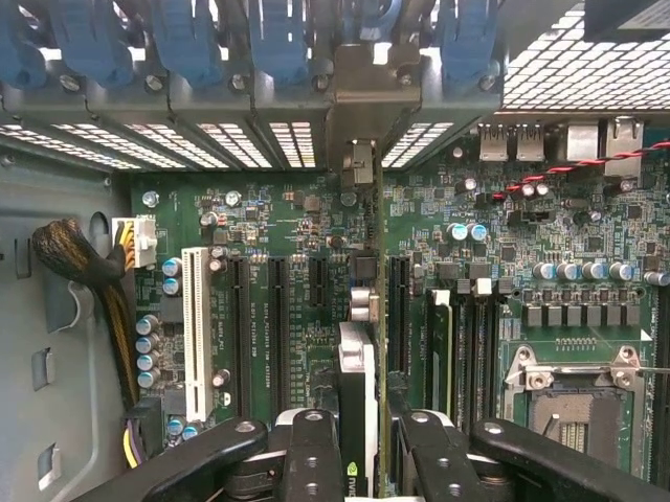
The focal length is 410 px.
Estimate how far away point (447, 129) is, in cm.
12.2
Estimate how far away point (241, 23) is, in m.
0.091
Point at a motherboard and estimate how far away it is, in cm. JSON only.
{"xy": [521, 295], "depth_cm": 21.4}
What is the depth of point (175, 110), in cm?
10.1
